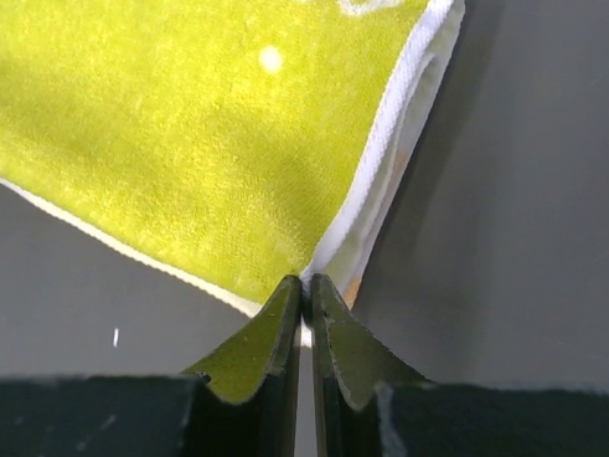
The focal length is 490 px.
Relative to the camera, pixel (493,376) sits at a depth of 15.6 cm.
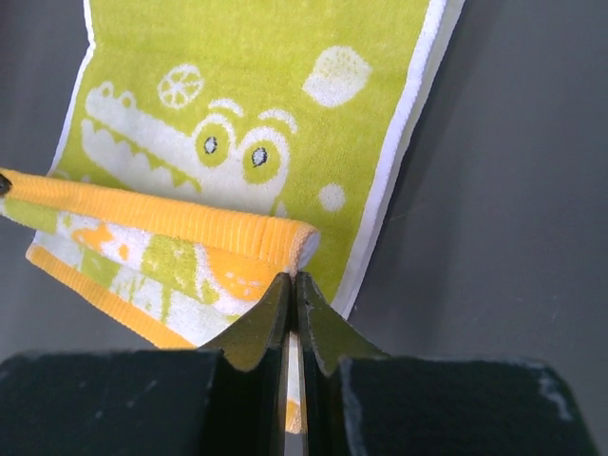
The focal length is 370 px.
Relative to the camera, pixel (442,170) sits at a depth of 16.8 cm.
